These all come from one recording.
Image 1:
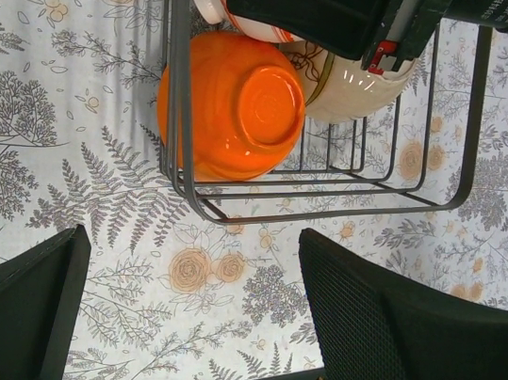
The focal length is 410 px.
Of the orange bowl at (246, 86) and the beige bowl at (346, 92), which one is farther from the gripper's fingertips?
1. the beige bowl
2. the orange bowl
1. the beige bowl
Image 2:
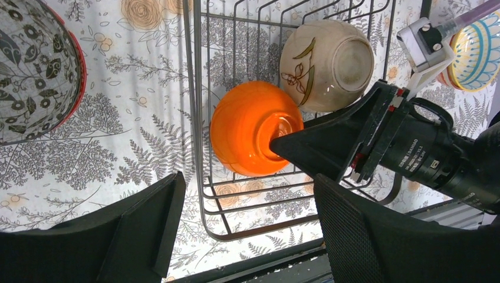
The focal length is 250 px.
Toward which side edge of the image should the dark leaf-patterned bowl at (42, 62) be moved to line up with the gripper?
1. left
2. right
2. right
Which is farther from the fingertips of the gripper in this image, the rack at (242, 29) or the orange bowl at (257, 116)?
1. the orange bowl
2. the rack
2. the rack
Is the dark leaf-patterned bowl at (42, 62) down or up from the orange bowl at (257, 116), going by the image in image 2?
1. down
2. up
2. up
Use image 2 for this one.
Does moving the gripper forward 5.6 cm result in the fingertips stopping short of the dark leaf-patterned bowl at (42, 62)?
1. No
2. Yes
2. Yes
